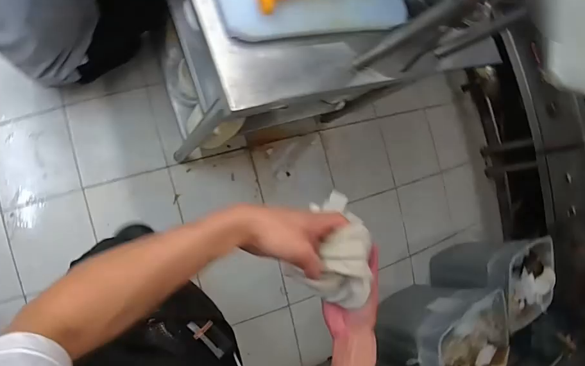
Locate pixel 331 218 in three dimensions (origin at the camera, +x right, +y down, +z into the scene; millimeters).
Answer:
(48, 41, 473)

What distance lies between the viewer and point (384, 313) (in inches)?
60.25

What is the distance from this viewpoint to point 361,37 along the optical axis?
642 mm

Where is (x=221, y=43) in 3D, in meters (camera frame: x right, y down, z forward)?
(-0.096, -0.204, 0.549)

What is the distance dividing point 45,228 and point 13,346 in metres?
1.088

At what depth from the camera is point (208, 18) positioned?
21.47 inches

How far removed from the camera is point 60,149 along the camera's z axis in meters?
1.168

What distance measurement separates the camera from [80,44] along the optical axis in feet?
3.916

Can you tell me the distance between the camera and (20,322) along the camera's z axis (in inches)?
10.30

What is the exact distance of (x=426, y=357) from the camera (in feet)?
3.780

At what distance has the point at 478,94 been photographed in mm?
1805

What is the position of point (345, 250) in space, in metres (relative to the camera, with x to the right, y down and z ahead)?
(0.064, 0.077, 0.460)

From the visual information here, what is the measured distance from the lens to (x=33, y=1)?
114.7cm
